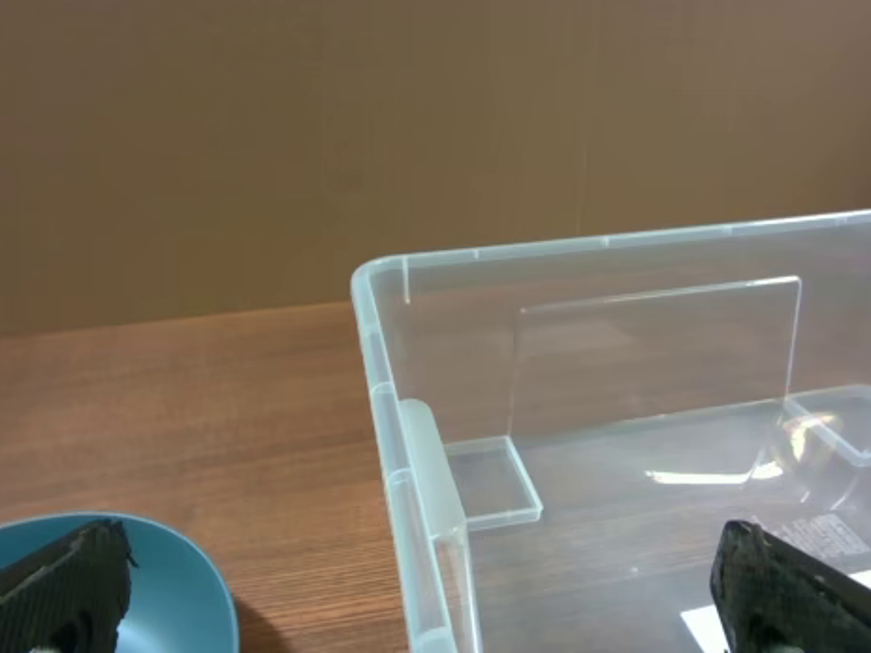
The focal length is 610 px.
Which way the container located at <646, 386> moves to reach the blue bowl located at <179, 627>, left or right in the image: left.
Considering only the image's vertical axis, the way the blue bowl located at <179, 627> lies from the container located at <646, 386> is down.
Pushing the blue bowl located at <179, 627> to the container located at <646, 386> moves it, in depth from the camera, farther
